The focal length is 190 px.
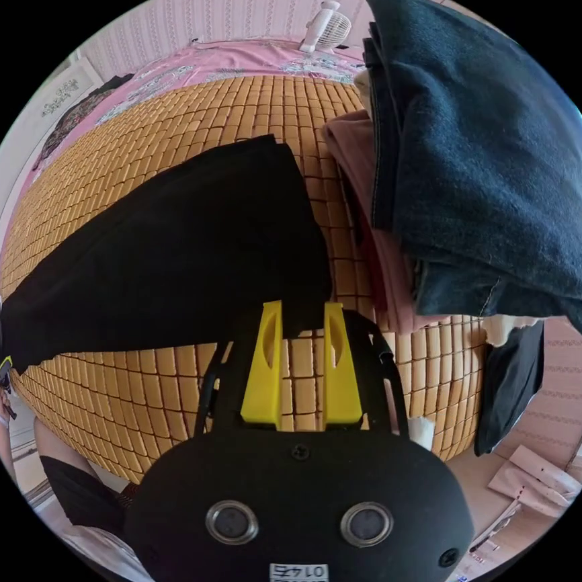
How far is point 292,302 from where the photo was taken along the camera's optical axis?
0.210 m

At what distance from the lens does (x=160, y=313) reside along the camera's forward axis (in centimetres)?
19.7

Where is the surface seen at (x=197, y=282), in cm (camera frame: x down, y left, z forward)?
(-1.1, 11.0, 20.6)

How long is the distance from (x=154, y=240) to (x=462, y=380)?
1.667 ft

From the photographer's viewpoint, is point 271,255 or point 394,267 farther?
point 271,255

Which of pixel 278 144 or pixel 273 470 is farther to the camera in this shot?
pixel 278 144

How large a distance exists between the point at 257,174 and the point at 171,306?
0.209 m

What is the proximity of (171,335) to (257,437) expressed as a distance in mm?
200

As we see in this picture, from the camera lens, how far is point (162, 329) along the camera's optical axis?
19.5cm

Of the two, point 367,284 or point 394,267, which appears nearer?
point 394,267

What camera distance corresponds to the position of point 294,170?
0.811 ft

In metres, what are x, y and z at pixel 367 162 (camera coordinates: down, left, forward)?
(-0.129, -0.074, 0.154)

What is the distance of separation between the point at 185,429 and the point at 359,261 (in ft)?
1.017

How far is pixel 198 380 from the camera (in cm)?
19.0

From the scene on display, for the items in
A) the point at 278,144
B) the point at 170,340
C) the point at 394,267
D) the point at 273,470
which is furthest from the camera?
the point at 278,144

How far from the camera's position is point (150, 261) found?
0.676 ft

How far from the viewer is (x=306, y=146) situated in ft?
0.887

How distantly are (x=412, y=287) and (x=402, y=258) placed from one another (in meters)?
0.027

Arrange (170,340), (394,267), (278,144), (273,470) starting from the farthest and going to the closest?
(278,144), (170,340), (394,267), (273,470)

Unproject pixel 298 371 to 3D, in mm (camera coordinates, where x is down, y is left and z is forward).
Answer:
(91, -7, 201)

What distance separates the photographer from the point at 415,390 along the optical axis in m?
0.203

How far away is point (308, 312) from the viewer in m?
0.209

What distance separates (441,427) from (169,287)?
449 mm
